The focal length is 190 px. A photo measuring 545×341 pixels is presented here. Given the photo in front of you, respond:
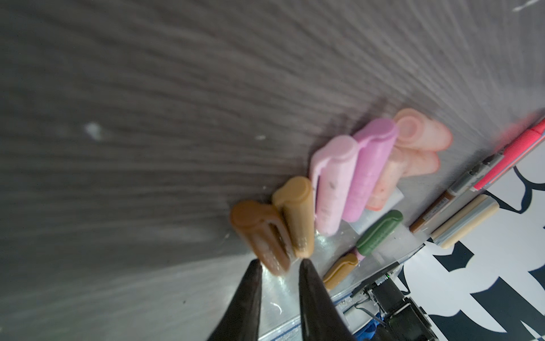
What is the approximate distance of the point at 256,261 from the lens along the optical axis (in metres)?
0.089

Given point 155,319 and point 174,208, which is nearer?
point 174,208

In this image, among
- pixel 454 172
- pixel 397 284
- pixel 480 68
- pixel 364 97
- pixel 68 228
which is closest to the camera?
pixel 68 228

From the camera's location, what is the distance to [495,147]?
9.40 inches

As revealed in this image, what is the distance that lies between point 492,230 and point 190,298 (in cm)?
84.6

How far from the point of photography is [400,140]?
0.267 feet

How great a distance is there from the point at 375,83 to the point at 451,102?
71 millimetres

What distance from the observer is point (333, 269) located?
0.208 metres

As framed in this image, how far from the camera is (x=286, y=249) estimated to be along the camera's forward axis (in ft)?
0.301

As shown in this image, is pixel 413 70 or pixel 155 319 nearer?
pixel 413 70

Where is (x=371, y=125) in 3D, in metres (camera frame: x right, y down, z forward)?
(0.036, -0.013, 0.074)

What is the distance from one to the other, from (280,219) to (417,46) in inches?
2.98

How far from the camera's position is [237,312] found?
0.204 ft

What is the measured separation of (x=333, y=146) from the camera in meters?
0.070

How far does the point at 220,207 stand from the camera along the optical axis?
6.9cm

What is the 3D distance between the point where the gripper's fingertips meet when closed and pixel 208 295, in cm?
4.7

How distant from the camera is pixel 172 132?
4.5 cm

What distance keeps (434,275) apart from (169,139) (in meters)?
0.938

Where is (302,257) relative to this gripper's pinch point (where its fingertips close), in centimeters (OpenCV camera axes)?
(1.3, -0.3, 0.9)

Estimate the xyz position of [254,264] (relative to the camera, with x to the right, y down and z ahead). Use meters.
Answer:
(-0.011, 0.043, 0.087)

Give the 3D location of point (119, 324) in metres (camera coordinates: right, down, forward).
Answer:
(-0.071, 0.067, 0.085)

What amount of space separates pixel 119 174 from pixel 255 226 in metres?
0.041

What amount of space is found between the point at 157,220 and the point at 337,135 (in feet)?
0.226

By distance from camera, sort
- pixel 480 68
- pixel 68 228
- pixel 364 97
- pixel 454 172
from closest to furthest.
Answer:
1. pixel 68 228
2. pixel 364 97
3. pixel 480 68
4. pixel 454 172

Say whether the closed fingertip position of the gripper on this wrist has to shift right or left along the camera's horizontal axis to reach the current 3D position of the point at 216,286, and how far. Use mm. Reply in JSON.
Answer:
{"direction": "left", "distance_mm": 35}

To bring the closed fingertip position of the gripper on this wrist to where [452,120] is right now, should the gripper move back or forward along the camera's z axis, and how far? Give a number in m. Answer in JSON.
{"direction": "forward", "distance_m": 0.025}

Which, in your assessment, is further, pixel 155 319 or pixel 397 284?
pixel 397 284
